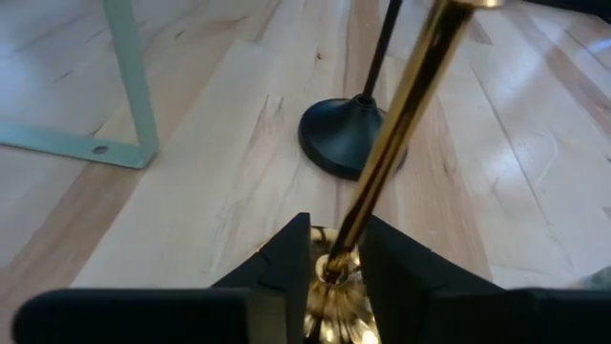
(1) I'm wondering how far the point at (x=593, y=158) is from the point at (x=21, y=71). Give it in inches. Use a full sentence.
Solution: From the point at (x=21, y=71) to the point at (x=593, y=158) it is 16 inches.
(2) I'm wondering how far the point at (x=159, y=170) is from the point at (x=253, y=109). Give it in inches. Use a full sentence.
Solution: From the point at (x=253, y=109) to the point at (x=159, y=170) it is 3 inches.
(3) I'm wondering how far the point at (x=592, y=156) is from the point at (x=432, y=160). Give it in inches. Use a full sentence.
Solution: From the point at (x=432, y=160) to the point at (x=592, y=156) it is 5 inches.
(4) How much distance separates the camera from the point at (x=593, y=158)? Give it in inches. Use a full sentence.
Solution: Judging by eye, the point at (x=593, y=158) is 9 inches from the camera.
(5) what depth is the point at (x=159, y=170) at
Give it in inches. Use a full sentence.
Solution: The image puts the point at (x=159, y=170) at a depth of 6 inches.
